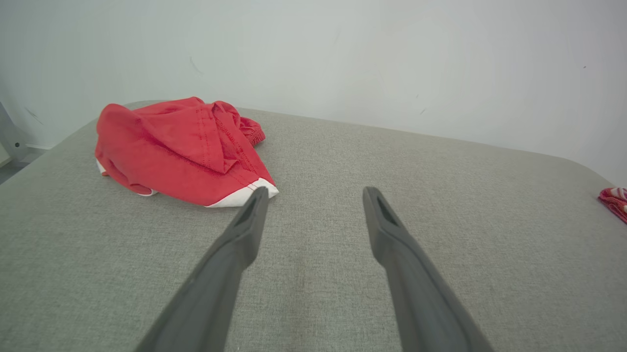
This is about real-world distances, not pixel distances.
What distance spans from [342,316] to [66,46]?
2.464ft

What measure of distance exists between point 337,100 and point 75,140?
0.487 meters

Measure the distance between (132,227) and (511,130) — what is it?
0.852 metres

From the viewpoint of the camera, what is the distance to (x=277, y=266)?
191 millimetres

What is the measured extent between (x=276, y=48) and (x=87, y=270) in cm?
49.2

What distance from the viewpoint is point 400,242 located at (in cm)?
7.4

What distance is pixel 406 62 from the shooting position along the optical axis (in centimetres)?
53.6

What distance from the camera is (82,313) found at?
14.9cm

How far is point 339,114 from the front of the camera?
60.7 centimetres

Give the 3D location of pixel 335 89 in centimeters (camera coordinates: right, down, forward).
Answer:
(6.1, -19.2, 56.9)

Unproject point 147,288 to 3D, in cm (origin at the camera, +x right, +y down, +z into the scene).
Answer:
(-11.6, 8.5, 16.7)

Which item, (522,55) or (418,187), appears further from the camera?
(522,55)

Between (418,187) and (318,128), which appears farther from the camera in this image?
(318,128)

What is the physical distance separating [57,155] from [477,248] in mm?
483

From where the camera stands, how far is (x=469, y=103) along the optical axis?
0.595 m

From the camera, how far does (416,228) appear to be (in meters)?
0.239

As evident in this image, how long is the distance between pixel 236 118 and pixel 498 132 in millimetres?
707

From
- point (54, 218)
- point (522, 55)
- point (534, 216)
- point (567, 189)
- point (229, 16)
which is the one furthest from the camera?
point (522, 55)

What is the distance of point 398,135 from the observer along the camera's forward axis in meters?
0.428

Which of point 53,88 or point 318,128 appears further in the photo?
point 53,88

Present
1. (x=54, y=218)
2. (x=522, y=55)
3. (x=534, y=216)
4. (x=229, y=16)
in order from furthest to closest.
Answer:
1. (x=522, y=55)
2. (x=229, y=16)
3. (x=534, y=216)
4. (x=54, y=218)

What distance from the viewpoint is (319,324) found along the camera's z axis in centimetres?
16.7

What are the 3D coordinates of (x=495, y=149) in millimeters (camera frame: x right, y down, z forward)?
(365, -39, 459)
